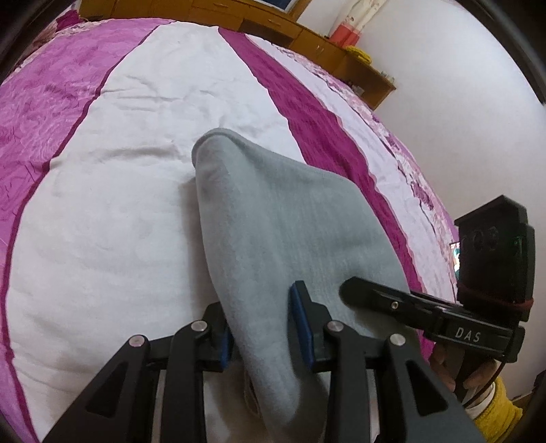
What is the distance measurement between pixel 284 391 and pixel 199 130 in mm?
233

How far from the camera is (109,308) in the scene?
0.088 m

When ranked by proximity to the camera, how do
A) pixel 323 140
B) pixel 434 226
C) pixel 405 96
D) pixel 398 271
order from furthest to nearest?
pixel 405 96, pixel 434 226, pixel 323 140, pixel 398 271

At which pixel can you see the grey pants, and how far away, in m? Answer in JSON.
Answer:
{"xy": [273, 211], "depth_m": 0.124}

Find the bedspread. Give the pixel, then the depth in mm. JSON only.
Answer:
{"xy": [102, 204], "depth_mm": 115}

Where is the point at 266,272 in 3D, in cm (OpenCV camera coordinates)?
(0.1, 1.9, 9.8)

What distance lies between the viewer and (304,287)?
10.6 cm

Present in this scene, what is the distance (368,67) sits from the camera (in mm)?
1379

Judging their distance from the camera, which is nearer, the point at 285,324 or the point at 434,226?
the point at 285,324

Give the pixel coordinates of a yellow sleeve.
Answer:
(495, 409)

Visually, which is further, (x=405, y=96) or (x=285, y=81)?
(x=405, y=96)

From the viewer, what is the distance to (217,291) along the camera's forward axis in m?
0.089

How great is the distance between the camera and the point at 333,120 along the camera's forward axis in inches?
15.39

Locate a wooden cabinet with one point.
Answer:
(307, 37)

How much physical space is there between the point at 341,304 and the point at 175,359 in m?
0.112

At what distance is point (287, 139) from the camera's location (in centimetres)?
25.8

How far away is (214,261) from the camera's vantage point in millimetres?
93

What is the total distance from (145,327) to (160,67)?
15.00 inches

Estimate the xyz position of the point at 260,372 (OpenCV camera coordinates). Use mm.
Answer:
(-1, 58, 73)

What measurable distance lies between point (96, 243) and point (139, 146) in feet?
0.331

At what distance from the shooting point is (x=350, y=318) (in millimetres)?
130
